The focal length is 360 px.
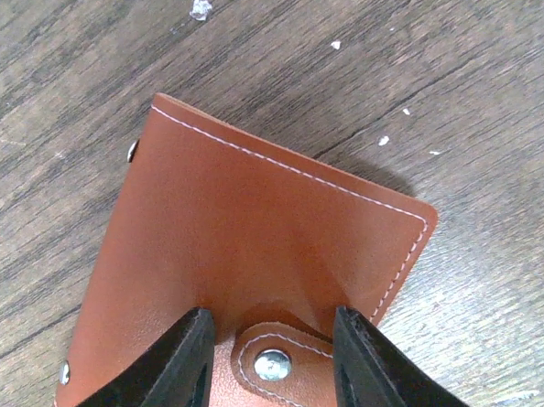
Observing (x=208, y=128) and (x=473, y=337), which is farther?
(x=473, y=337)

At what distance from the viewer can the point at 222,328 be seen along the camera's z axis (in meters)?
0.094

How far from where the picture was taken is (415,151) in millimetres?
95

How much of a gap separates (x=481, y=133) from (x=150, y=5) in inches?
3.60

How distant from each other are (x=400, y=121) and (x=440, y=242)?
0.119ft

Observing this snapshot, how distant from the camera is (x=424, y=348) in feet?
0.360

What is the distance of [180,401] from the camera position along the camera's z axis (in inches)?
2.51

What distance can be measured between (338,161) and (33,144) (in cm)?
8.7

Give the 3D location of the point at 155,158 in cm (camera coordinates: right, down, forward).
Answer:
(-2.9, -1.1, 8.7)

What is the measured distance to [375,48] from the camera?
89mm

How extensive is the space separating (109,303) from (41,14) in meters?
0.079

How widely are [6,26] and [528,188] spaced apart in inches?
5.75

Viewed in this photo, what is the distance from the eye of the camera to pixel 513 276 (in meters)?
0.102

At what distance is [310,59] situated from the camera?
0.091 m

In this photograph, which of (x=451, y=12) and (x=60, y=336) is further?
(x=60, y=336)

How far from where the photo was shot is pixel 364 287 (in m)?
0.090

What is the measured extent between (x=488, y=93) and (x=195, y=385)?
0.325 feet

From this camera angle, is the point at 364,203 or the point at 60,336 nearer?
the point at 364,203

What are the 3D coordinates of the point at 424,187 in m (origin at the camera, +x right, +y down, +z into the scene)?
(0.041, -0.004, 0.097)

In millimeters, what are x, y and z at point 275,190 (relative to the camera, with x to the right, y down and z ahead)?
(1, -3, 84)

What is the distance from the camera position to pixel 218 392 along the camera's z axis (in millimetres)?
101
